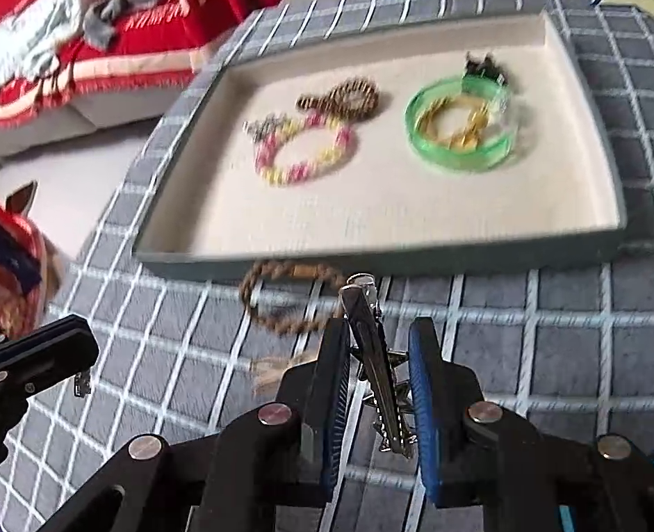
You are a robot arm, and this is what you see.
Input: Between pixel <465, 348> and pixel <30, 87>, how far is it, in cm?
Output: Somewhere around 183 centimeters.
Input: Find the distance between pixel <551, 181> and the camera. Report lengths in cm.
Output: Estimated at 22 centimeters.
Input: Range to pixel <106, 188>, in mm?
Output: Pixel <106, 188> sits about 1445 millimeters away.
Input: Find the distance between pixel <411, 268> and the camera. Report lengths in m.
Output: The camera is 0.21 meters from pixel <411, 268>.
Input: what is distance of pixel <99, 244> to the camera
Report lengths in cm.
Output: That's 35 centimeters.
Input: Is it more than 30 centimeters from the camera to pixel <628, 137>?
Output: no
